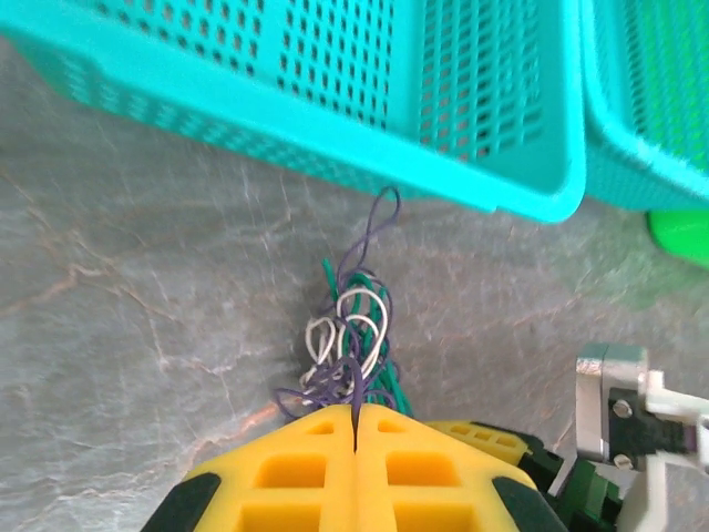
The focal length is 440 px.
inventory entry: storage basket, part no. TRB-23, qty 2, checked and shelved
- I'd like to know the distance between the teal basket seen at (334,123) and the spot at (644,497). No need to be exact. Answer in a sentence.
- The real-world distance between the teal basket seen at (334,123) and the spot at (644,497) is approximately 169 millimeters.
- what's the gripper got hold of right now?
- a purple cord from a tangled bunch
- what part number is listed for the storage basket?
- TRB-23
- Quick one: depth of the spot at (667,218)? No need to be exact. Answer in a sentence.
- The camera's distance to the spot at (667,218) comes out to 430 millimeters.
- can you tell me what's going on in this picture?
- a yellow gripper is pinching a tangle of purple, white and green cords on a grey marbled surface, with turquoise plastic baskets behind it and some metal and white hardware off to the right.
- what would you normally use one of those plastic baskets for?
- holding and carrying things
